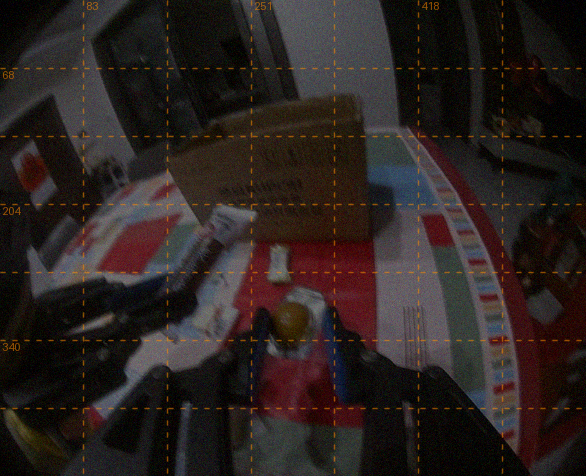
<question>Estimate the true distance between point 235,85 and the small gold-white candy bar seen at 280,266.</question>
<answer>4.058 metres</answer>
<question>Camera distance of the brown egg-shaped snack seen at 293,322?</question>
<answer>0.116 metres</answer>
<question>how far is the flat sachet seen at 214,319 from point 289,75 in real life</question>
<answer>1.374 metres</answer>
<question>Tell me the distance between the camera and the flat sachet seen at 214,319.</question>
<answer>0.230 metres</answer>
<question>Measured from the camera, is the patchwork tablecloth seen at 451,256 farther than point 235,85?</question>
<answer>Nope</answer>
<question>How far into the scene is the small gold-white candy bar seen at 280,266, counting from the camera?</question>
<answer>0.258 metres</answer>
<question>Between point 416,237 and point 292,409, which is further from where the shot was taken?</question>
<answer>Point 416,237</answer>
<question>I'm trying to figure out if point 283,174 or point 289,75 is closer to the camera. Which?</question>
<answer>Point 283,174</answer>
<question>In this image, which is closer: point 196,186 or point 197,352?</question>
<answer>Point 197,352</answer>
